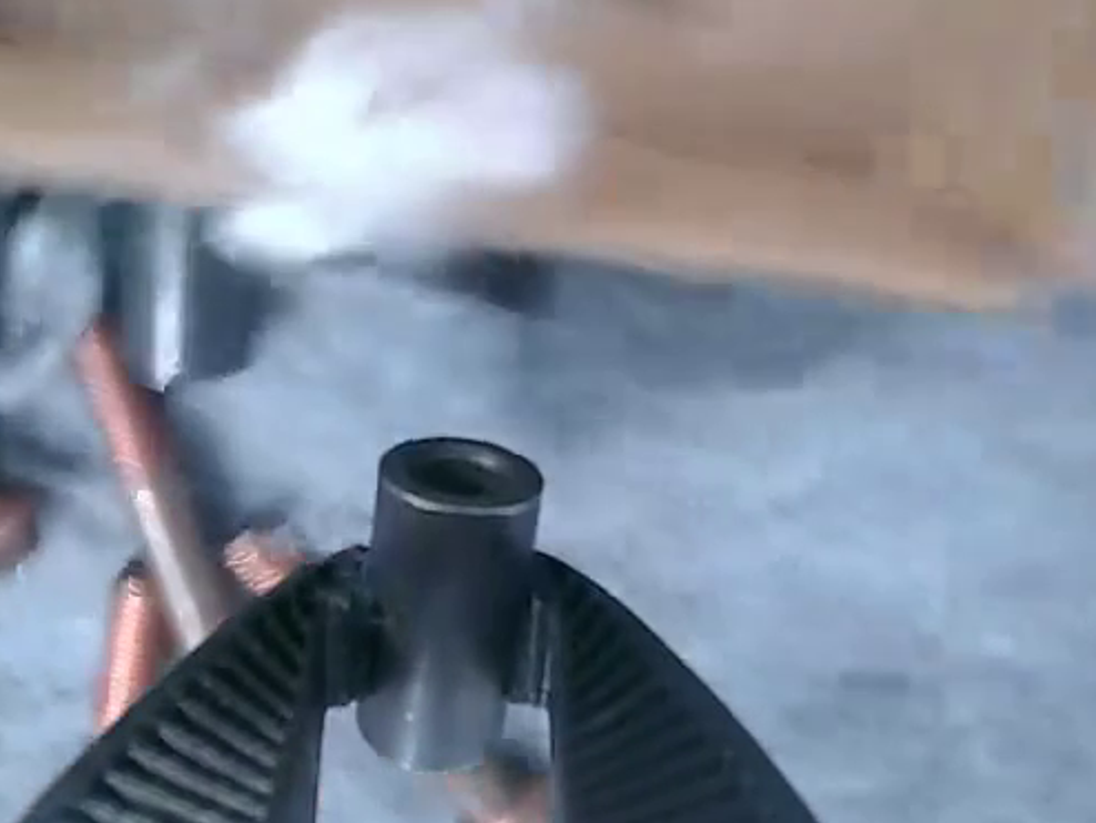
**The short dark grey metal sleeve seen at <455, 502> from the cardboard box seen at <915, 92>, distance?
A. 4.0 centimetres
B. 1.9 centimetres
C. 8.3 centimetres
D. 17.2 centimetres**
C

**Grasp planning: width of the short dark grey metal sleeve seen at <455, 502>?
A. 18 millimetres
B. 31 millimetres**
A

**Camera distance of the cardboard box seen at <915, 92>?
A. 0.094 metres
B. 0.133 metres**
B

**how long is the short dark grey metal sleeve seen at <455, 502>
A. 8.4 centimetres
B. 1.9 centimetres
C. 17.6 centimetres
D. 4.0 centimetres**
D

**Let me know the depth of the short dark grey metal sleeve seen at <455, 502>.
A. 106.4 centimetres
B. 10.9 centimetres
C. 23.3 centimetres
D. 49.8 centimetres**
B

